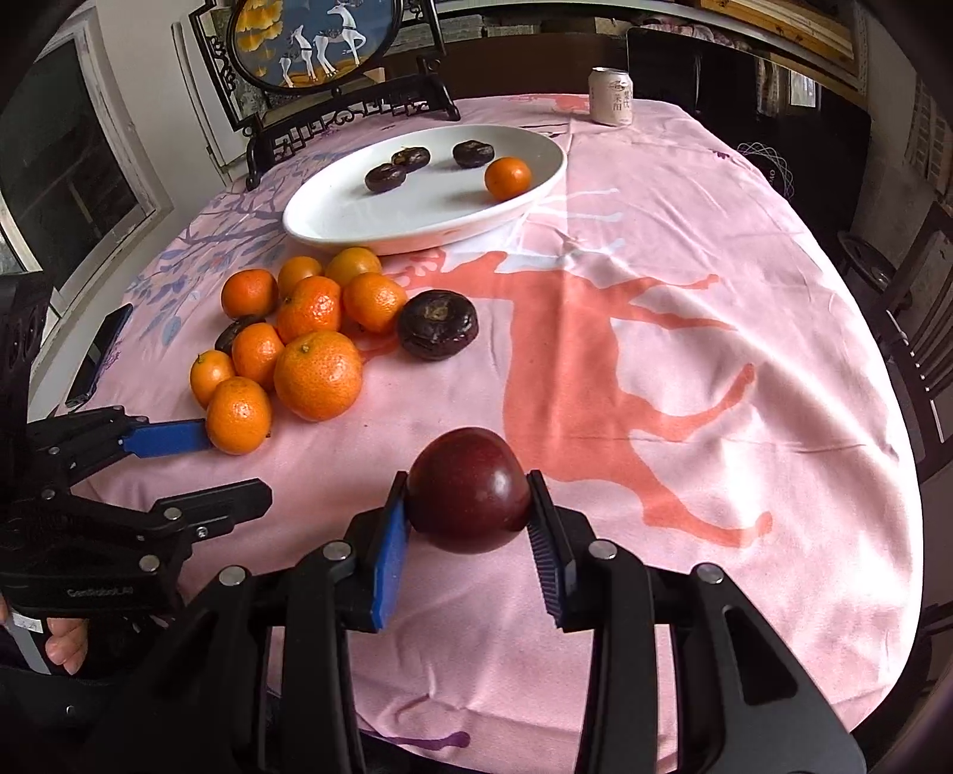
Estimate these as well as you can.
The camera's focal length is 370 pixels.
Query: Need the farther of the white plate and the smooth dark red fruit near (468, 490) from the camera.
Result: the white plate
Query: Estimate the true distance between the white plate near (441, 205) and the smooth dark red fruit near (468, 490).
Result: 25.5 centimeters
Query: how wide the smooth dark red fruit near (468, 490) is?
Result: 3.6 centimeters
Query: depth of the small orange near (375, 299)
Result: 18.5 centimeters
